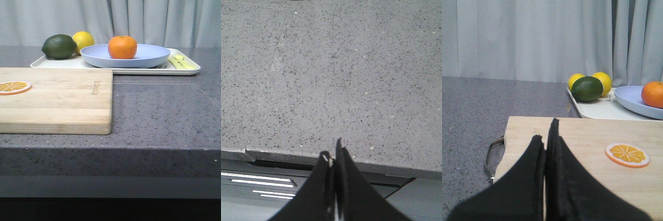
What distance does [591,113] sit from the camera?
504mm

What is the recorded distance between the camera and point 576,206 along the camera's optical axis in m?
0.062

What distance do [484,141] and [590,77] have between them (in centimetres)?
32.2

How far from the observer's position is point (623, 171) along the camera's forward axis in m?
0.279

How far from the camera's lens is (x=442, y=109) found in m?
0.469

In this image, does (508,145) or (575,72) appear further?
(575,72)

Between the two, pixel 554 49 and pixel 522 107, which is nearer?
pixel 522 107

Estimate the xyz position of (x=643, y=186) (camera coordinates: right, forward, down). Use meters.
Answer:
(0.100, 0.256, 0.083)

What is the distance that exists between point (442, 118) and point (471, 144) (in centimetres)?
12.3

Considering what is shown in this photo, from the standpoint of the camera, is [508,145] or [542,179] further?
[508,145]

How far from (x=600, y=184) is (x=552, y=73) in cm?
72.0

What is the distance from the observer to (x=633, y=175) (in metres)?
0.272

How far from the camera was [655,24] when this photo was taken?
0.755 m

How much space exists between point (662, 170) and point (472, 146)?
261 millimetres

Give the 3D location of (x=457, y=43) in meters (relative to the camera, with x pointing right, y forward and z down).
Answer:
(-0.299, 0.702, -0.211)

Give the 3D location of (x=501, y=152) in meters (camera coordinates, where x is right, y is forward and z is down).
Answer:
(-0.073, 0.325, 0.060)

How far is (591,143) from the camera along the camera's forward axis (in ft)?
1.118

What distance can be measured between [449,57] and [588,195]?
29.75 inches

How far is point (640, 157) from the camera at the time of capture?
0.308 meters

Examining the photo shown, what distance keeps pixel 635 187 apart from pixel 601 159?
5.8 centimetres

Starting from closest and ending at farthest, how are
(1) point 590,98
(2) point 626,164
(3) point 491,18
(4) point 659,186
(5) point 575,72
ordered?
(4) point 659,186 < (2) point 626,164 < (1) point 590,98 < (3) point 491,18 < (5) point 575,72

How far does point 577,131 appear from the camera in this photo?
1.229ft

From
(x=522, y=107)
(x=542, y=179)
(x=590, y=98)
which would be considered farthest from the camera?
(x=590, y=98)
